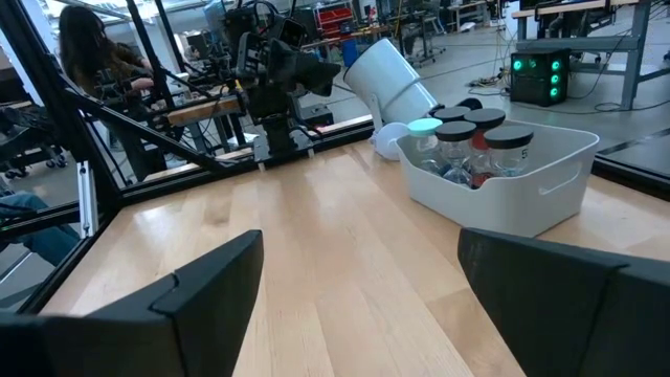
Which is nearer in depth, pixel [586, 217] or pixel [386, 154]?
Pixel [586, 217].
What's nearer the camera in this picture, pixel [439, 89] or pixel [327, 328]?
Pixel [327, 328].
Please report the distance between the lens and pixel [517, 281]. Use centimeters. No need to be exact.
~8 centimetres.
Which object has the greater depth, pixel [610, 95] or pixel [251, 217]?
Pixel [610, 95].
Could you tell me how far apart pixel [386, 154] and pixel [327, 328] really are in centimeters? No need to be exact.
~36 centimetres.
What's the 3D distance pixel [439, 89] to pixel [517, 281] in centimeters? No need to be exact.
~436 centimetres.
